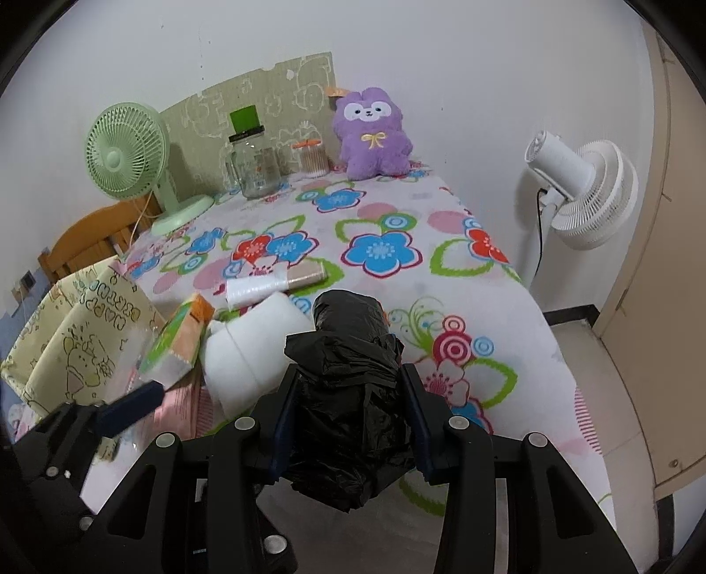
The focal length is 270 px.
Of pixel (420, 518) and the flowered tablecloth near (397, 211), the one nearer the lens is pixel (420, 518).
Measured from the camera, pixel (331, 90) is 44.7 centimetres away.
The distance from the camera to pixel (354, 204) is 37.1 centimetres.
The distance separating the flowered tablecloth near (397, 211) and pixel (486, 293) is roughly 17.9 centimetres.
Compared with pixel (513, 392), pixel (528, 183) is farther from the lens by 43.2 centimetres.
The distance from pixel (528, 183) to pixel (354, 204) is 54.9 centimetres.
